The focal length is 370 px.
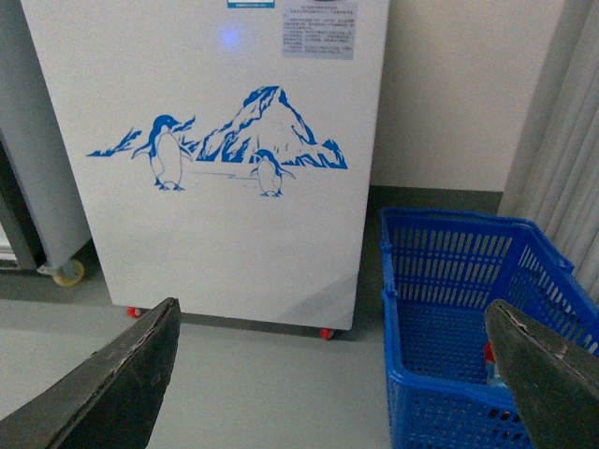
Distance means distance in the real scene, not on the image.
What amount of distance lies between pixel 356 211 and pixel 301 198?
0.093 metres

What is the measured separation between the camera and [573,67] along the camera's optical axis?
795 millimetres

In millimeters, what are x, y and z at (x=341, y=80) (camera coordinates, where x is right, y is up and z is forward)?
(58, 210, 526)

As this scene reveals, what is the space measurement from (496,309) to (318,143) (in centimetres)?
50.1

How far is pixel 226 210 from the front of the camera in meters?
0.643

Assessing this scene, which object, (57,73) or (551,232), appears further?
(551,232)

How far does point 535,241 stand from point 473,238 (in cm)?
12.1

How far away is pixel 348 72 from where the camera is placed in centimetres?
52.0

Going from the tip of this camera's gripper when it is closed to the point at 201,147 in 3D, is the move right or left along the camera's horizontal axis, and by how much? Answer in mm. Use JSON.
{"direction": "left", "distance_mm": 165}

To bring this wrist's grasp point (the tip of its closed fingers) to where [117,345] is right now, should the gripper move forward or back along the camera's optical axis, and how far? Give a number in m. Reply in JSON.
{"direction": "back", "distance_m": 0.022}

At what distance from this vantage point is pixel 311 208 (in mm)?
625

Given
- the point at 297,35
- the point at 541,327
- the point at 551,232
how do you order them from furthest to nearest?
1. the point at 551,232
2. the point at 297,35
3. the point at 541,327

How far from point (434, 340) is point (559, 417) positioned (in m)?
0.803

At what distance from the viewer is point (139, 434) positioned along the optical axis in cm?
8.1

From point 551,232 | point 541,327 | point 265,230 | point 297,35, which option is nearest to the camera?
point 541,327

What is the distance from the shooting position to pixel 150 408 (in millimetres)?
84

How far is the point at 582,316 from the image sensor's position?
594mm

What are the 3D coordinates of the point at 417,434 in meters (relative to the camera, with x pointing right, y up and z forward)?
(0.180, -0.313, 0.563)

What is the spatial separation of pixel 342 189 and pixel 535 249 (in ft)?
1.446

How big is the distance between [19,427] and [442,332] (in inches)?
34.63

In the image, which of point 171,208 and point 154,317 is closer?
point 154,317

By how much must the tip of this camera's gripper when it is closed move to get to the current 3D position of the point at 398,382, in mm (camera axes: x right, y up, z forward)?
(127, -188, 409)

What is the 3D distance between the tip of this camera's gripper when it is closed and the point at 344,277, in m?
0.593

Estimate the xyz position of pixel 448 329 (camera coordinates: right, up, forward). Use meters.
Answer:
(0.338, -0.229, 0.843)

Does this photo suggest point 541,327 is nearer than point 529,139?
Yes

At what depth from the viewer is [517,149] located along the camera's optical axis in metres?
0.942

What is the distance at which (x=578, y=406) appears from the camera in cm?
7.1
